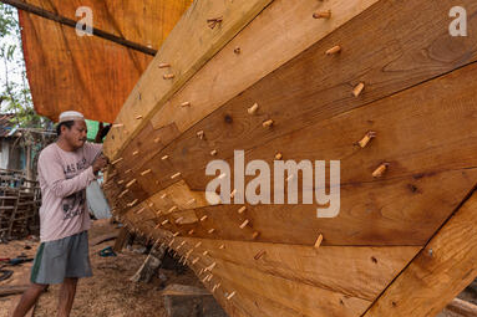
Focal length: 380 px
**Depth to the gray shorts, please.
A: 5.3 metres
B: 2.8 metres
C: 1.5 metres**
B

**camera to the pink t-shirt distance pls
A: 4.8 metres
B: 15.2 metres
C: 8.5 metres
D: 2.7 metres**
D

